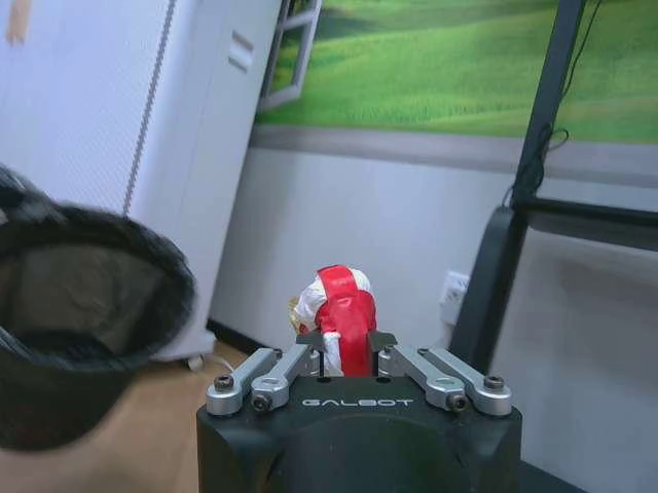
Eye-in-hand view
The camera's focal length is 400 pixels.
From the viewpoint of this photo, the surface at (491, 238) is 701 mm away.
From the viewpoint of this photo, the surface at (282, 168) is 1312 mm away.
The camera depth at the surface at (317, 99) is 1257 mm.
